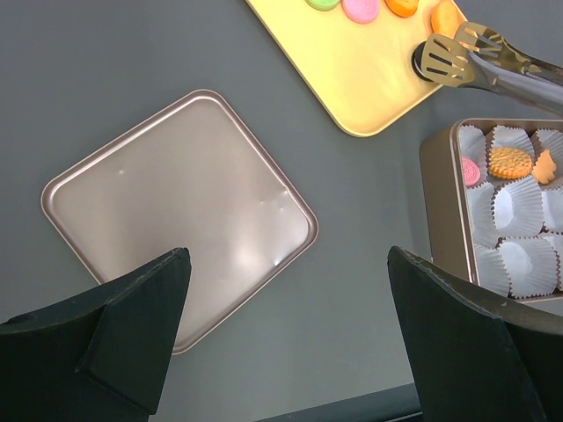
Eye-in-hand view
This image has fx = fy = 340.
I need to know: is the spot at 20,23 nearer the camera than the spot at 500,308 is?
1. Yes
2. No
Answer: 2
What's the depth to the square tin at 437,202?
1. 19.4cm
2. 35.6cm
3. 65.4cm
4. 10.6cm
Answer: 2
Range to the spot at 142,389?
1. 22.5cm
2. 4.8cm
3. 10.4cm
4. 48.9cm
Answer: 3
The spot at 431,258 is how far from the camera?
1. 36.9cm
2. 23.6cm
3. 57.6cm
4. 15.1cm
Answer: 1
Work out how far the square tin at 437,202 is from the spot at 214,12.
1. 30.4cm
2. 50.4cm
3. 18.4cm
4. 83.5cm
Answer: 1
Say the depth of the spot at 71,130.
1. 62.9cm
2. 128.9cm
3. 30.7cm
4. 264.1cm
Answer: 3
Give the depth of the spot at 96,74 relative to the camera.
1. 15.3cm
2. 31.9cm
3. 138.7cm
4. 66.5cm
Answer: 2
